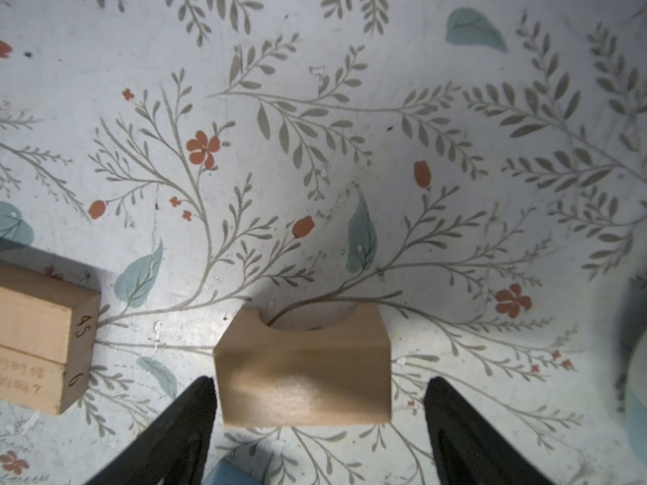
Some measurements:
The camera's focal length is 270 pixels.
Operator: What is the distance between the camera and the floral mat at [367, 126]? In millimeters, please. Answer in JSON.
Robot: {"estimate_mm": 102}
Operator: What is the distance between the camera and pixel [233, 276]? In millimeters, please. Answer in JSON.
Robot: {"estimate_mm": 116}
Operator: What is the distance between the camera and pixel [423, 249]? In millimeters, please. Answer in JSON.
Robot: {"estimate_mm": 112}
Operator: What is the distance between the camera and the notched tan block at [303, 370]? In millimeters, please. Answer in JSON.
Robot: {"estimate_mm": 93}
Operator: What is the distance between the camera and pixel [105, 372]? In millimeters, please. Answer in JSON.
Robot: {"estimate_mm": 127}
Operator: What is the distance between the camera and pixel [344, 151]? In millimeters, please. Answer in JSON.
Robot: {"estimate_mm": 104}
